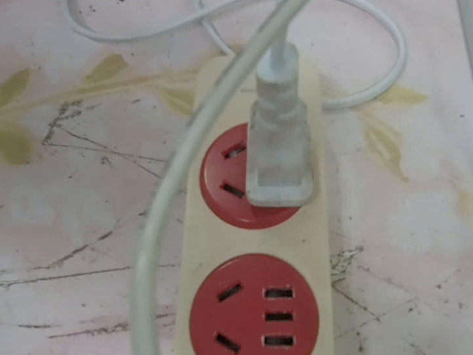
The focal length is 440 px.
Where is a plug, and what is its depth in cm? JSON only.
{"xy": [279, 179], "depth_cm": 12.6}
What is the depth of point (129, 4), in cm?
21.8
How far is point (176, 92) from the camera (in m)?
0.196
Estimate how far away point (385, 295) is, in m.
0.157
